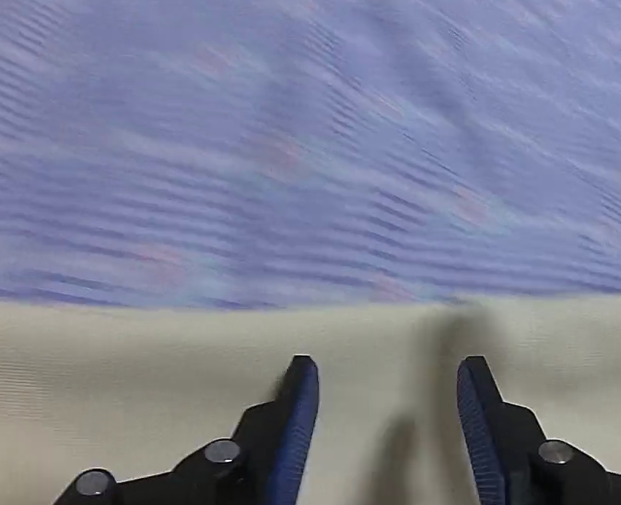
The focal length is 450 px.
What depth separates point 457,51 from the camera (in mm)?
236

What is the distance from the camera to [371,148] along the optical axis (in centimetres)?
18.6

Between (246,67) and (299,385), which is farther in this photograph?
(246,67)

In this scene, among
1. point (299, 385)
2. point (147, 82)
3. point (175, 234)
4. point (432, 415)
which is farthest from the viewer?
point (147, 82)

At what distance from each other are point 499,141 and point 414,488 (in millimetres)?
167

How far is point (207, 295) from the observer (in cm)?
14.7

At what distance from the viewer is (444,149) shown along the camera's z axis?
19.4 centimetres

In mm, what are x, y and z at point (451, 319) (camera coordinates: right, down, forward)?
(46, 22, 141)

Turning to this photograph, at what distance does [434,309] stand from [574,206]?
0.112 metres

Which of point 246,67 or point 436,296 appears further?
point 246,67

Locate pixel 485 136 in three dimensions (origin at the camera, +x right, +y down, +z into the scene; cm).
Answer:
(8.5, -5.8, 20.5)

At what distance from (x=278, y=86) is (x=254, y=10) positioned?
0.064 m

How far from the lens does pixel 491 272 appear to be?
16.7cm

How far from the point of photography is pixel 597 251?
18.5 cm

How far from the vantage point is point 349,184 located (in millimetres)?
175

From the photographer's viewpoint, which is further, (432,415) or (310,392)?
(432,415)

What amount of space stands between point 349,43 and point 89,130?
5.40 inches

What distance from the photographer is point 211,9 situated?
212 millimetres

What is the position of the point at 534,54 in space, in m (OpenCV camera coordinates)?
(0.150, -0.140, 0.261)

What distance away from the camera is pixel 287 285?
152mm

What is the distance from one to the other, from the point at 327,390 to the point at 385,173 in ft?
0.304

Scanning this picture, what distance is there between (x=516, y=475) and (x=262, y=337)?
82mm

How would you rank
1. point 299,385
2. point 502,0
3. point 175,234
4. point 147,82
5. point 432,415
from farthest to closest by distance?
point 502,0 > point 147,82 > point 175,234 > point 432,415 > point 299,385
